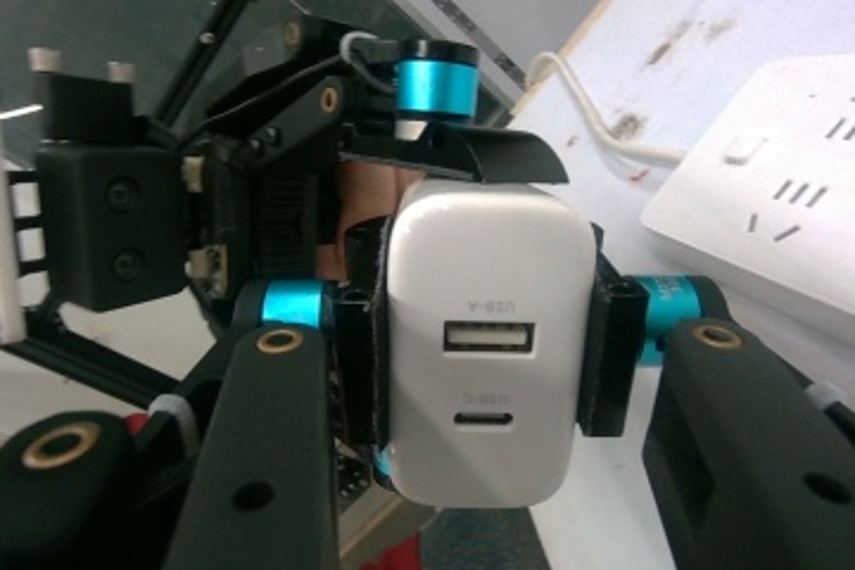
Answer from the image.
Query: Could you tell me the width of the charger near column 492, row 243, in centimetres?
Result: 3.4 centimetres, roughly.
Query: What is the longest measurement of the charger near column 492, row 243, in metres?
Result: I'd guess 0.060 metres.
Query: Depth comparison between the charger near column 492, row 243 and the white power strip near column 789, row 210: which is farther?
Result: the white power strip
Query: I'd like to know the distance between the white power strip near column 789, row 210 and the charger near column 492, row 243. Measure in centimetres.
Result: I'd say 13.9 centimetres.
